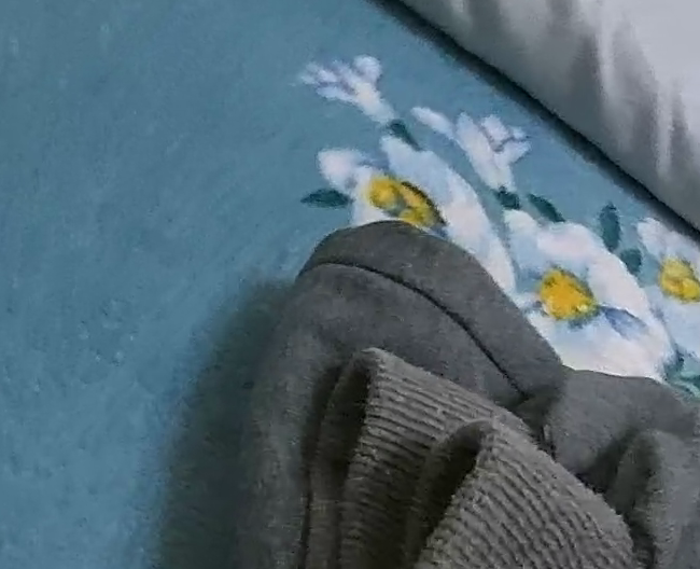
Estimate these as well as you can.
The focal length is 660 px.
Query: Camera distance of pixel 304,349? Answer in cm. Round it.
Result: 13 cm or so.
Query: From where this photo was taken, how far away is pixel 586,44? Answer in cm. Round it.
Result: Maybe 22 cm.
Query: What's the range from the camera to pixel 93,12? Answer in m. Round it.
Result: Looks like 0.17 m.
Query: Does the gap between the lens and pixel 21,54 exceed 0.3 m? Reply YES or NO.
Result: NO
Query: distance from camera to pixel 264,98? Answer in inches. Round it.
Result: Estimated at 7 in.
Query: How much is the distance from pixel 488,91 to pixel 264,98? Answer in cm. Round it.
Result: They're about 9 cm apart.
